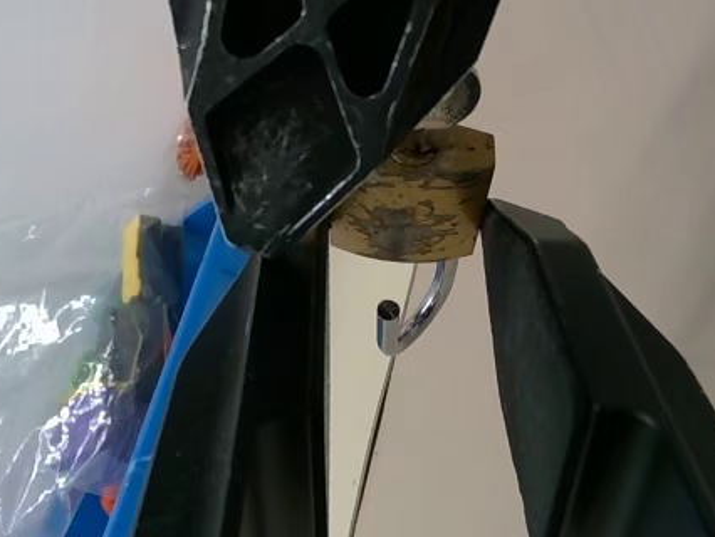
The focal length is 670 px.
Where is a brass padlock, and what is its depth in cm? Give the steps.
Location: (415, 212)
Edge pixels: (397, 260), (428, 129)
Size in the image = √((428 - 397)² + (260 - 129)²) = 135 px
Actual size ≈ 2.0 cm
Distance = focal length × actual size / size in the image = 670 × 2.0 / 135 = 9.9 cm
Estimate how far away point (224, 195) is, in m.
0.073
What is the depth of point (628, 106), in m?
0.220
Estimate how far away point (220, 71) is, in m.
0.063
